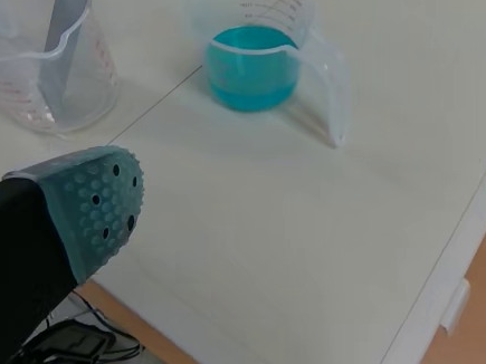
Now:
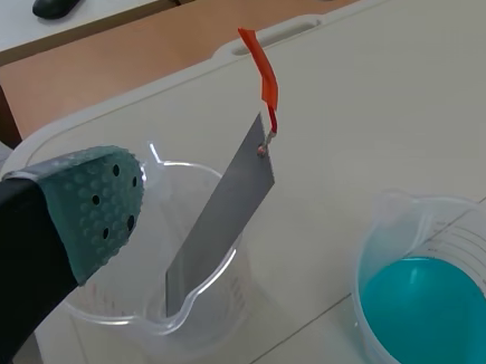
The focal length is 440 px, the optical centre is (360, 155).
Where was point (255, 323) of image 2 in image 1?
[128, 101]
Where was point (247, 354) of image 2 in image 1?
[128, 120]
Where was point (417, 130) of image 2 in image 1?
out of view
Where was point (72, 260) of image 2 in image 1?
on the gripper
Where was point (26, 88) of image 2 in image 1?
out of view
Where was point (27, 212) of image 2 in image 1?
on the gripper
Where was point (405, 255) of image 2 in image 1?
[228, 22]
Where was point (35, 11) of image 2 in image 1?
out of view
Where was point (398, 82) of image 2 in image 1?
out of view
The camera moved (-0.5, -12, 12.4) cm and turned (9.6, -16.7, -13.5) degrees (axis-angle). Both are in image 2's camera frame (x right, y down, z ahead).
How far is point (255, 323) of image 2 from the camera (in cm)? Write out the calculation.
Match in image 1: (128, 101)
Lens distortion: small
Without the rotation = (128, 101) rotated by (-9.6, 16.7, 13.5) degrees = (283, 144)
Shift in y = 144 − 323 = -179 px
Pixels from centre = 144 − 155 = -11 px
Depth = (focal length × move down − pixels from centre × move ahead) ÷ shift = (440 × (-12) − (-11) × 12.4) ÷ (-179) = (-5280 − (-136.4)) ÷ (-179) = -5143.6 ÷ (-179) = 28.7 cm
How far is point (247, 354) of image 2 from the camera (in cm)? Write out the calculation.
Match in image 1: (128, 120)
Lens distortion: small
Without the rotation = (128, 120) rotated by (-9.6, 16.7, 13.5) degrees = (278, 160)
Shift in y = 160 − 354 = -194 px
Pixels from centre = 160 − 155 = 5 px
Depth = (focal length × move down − pixels from centre × move ahead) ÷ shift = (440 × (-12) − 5 × 12.4) ÷ (-194) = (-5280 − 62) ÷ (-194) = -5342 ÷ (-194) = 27.5 cm
